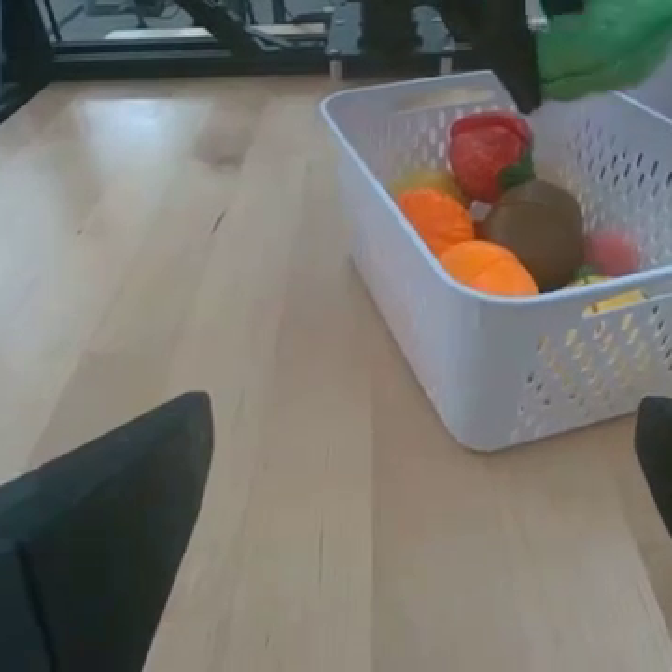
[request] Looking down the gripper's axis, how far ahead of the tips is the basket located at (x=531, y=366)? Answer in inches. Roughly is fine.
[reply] 4
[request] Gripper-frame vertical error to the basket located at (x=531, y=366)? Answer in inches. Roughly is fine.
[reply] down by 1
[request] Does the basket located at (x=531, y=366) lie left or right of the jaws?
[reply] right
